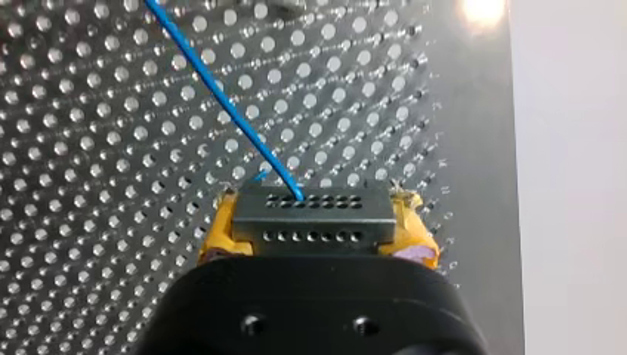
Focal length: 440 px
Please report the distance between the lens and the table at 89,244. Use centimeters.
34.2 cm
Please report the distance between the lens and the point at 436,43. Use centimeters.
31.0 cm
Please report the distance between the lens and the point at 107,184. Use centimeters.
32.6 cm
Please report the distance between the lens and the point at 116,135. Use centimeters.
31.6 cm
Please report the distance between the lens and the point at 25,34. Use centimeters.
29.4 cm
Please report the distance between the lens and the point at 226,79. Use centimeters.
31.8 cm
Given 80 cm, is the point at 488,272 nearer the camera than that? Write 1 for yes and 0 for no.
1
Guess how far the point at 119,278 is from the lens. Use centimeters.
35.2 cm
